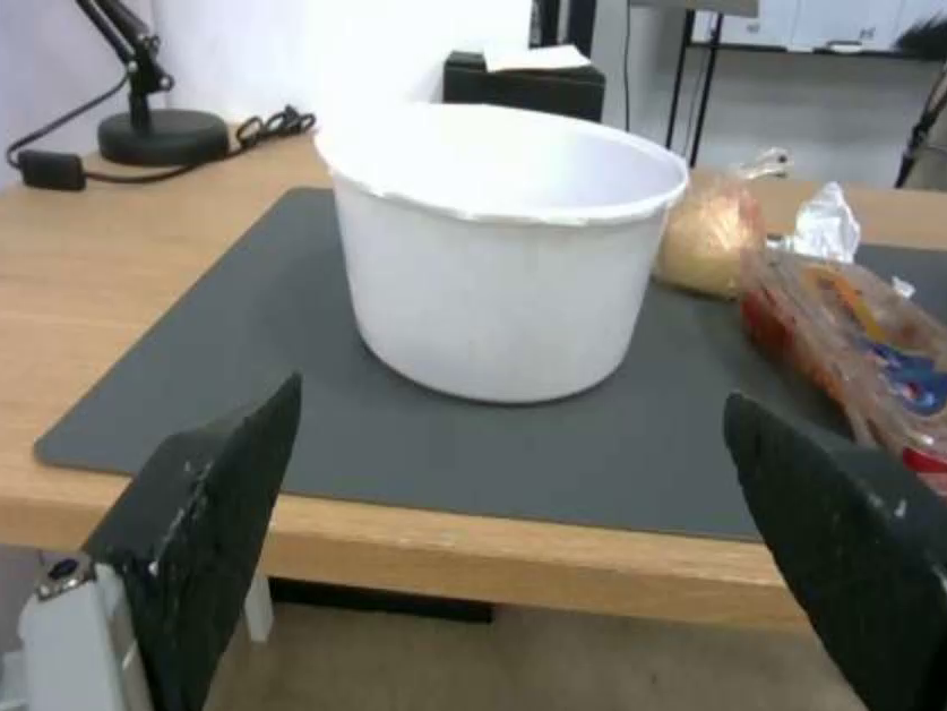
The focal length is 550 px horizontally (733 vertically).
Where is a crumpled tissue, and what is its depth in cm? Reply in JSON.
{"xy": [828, 224], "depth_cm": 53.4}
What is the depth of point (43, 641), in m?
0.07
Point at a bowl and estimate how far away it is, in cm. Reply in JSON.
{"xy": [502, 249], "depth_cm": 27.9}
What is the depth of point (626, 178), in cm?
39.8
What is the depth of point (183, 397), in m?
0.32
